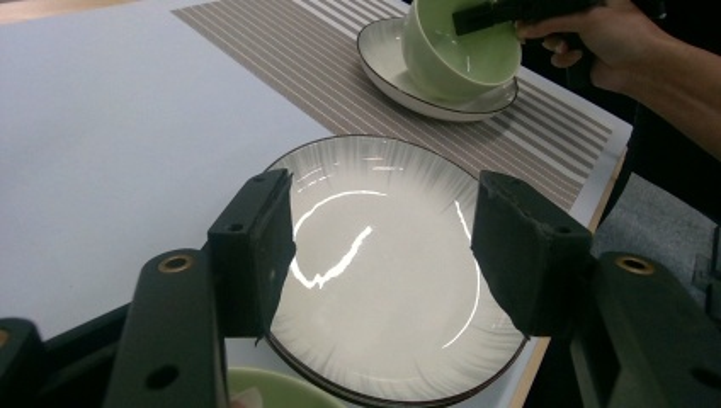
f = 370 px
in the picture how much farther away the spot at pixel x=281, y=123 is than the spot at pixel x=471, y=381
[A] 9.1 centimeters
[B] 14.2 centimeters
[B] 14.2 centimeters
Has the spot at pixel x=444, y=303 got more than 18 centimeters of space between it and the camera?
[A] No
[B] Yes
[B] Yes
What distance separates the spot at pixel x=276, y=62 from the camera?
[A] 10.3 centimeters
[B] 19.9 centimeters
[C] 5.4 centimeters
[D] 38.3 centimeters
[D] 38.3 centimeters
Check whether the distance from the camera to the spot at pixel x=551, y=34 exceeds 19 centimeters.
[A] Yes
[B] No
[A] Yes
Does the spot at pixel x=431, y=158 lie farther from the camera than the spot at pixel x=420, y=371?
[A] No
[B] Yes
[B] Yes
